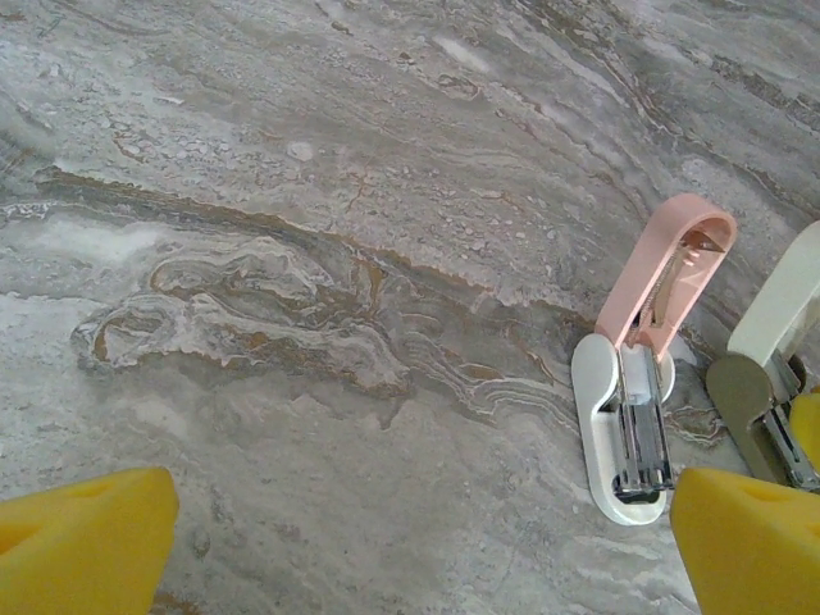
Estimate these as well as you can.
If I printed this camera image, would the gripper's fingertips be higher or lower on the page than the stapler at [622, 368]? Lower.
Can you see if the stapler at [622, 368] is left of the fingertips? No.
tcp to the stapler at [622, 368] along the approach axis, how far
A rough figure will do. 8 centimetres.
